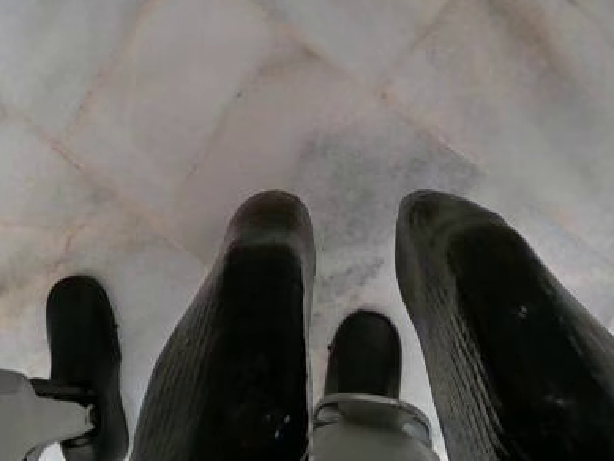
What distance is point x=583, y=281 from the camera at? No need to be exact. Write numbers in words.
sixty-five centimetres

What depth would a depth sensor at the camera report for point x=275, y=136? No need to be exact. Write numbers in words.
sixty-eight centimetres

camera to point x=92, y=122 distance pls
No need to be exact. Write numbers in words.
sixty-nine centimetres

